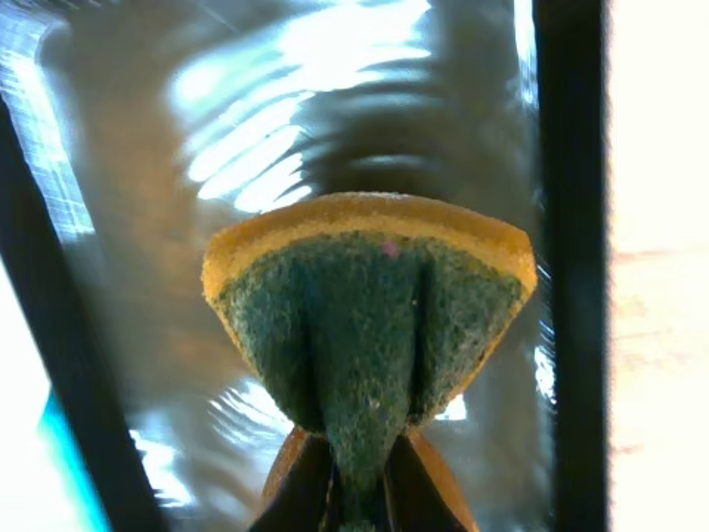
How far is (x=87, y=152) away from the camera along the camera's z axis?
0.171 meters

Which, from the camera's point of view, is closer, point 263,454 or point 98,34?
point 98,34

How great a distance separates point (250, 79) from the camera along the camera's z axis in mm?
165

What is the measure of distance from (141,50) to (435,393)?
15.2 centimetres

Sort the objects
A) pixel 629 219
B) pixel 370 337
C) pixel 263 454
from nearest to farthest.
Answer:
pixel 370 337 → pixel 629 219 → pixel 263 454

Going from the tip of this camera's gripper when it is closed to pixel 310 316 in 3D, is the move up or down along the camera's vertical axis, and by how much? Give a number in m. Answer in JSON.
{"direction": "up", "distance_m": 0.026}

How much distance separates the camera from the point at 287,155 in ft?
0.568

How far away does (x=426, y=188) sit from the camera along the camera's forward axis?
17.7 centimetres

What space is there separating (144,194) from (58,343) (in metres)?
0.060

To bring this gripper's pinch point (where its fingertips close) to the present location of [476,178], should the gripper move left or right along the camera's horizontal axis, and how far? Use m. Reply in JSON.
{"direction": "right", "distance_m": 0.044}

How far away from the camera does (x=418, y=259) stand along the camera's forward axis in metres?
0.075

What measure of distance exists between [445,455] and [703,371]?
0.389ft

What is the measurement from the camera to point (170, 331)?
0.193m

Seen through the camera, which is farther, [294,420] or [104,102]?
[104,102]

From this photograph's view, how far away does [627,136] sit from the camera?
0.578ft

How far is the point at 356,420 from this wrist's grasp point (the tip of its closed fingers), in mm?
23

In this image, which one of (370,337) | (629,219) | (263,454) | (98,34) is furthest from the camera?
(263,454)

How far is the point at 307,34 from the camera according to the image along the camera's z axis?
0.527ft

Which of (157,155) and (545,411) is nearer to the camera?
(157,155)

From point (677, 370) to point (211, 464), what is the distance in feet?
0.684

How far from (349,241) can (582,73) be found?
11.3cm

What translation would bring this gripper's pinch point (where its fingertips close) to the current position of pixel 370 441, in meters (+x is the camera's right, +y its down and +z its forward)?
(0.002, -0.007, -0.021)

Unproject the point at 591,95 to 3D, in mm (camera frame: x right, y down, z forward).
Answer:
(71, -51, 143)

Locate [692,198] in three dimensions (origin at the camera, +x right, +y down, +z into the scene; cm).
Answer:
(13.1, -2.6, 18.3)

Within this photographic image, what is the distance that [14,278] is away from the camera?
152mm

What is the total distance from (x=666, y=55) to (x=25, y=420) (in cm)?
29.1

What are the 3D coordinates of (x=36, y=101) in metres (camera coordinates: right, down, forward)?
(-0.110, -0.057, 0.164)
